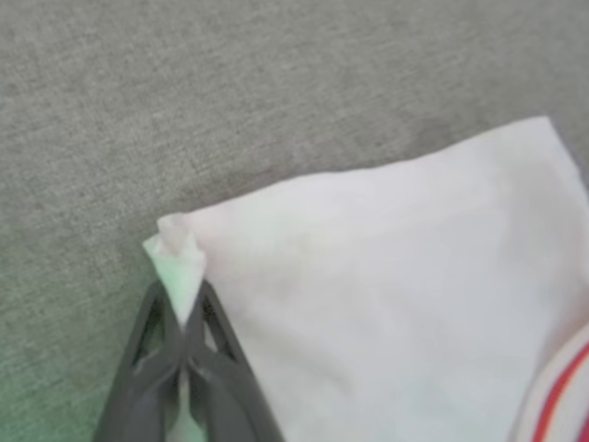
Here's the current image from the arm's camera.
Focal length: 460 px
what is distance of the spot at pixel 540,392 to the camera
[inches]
6.2 in
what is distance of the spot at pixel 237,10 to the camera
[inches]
6.0 in
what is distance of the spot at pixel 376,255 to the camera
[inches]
5.6 in
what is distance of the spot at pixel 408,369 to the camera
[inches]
5.5 in
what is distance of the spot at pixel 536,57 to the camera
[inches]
8.1 in
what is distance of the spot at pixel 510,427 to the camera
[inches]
5.9 in
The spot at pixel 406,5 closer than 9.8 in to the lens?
Yes
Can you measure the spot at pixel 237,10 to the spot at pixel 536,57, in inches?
4.9 in
